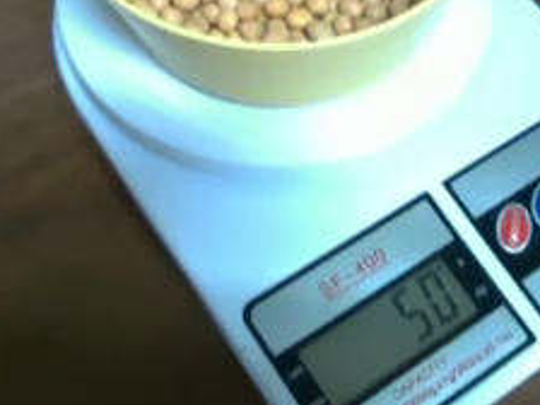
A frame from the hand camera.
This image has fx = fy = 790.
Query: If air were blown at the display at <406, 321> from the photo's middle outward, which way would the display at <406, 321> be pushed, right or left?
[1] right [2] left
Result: 1
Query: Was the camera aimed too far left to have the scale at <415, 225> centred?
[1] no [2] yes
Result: 2
